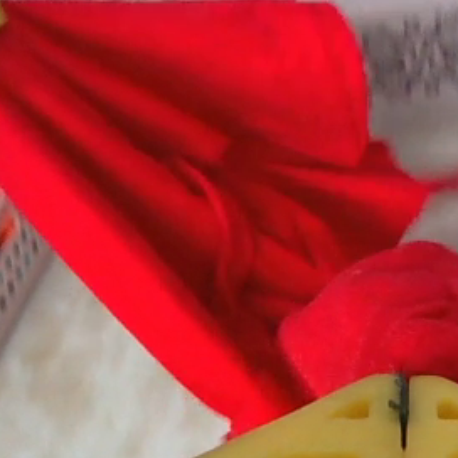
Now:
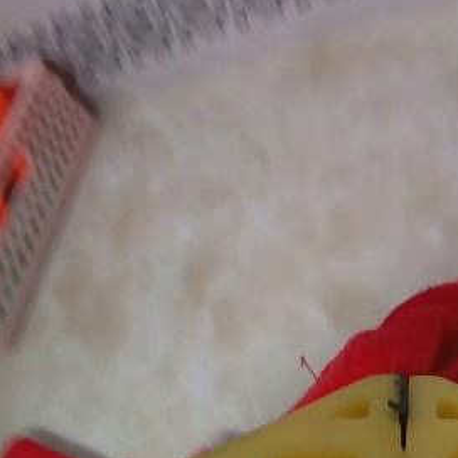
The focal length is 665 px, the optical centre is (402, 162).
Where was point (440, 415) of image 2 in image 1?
on the gripper
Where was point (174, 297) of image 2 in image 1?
[146, 373]
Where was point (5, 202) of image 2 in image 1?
out of view
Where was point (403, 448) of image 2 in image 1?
on the gripper
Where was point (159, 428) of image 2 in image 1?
out of view
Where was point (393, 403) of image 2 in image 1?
on the gripper
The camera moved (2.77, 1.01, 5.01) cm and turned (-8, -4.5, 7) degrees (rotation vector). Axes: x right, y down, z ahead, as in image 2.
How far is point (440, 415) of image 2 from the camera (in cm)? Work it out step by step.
In image 1: it moves with the camera, so can't triangulate
Depth ~ 8.1 cm
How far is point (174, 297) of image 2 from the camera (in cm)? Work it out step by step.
In image 1: (146, 373)
Lens distortion: small
Without the rotation = (146, 373) rotated by (8, 4.5, -7) degrees = (232, 295)
Disparity in x = 232 - 174 = 58 px
Pixels from centre = 232 - 402 = -170 px
Depth = (focal length * move right - pixels from centre * move ahead) / disparity = (665 * 2.77 - (-170) * 5.01) / 58 = (1842.05 - (-851.7)) / 58 = 2693.75 / 58 = 46.4 cm
